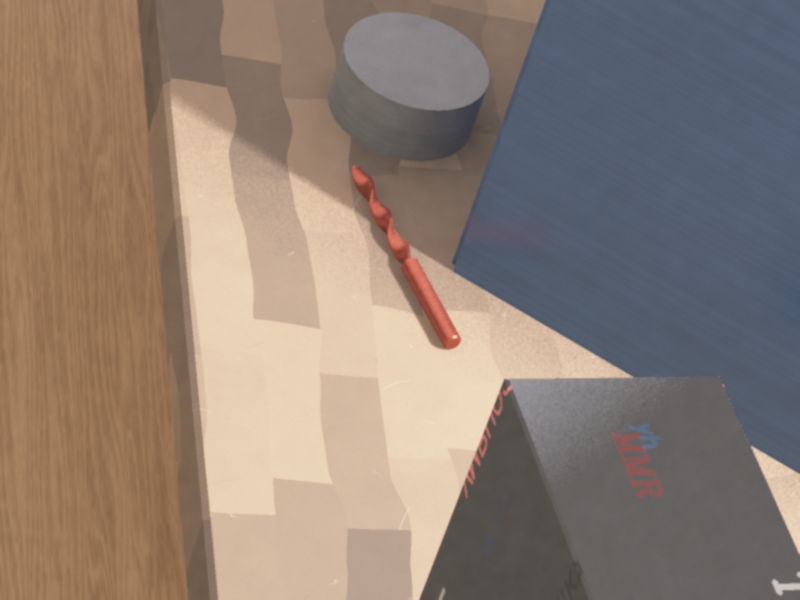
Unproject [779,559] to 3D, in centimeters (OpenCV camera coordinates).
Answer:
(9.1, 6.2, 76.5)

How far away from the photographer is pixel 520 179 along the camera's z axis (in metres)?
1.082

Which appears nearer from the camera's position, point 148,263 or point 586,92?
point 586,92

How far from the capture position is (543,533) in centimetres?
76.6

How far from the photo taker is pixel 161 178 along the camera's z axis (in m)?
1.138

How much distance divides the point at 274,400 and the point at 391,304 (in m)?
0.070

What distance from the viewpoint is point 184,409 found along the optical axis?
3.451 feet

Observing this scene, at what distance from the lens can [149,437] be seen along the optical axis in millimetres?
1887

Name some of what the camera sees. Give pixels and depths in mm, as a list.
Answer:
- cylinder [408, 86]: 1147 mm

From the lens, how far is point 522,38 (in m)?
1.228

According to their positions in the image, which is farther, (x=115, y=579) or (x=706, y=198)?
(x=115, y=579)

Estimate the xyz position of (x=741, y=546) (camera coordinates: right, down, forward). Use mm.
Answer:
(82, 59, 765)

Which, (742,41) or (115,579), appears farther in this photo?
(115,579)

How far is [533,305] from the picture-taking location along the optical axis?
1.107m

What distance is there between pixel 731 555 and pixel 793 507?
0.316 metres

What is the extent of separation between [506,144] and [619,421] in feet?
0.992

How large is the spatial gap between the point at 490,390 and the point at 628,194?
0.082 meters

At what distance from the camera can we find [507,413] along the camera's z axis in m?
0.787
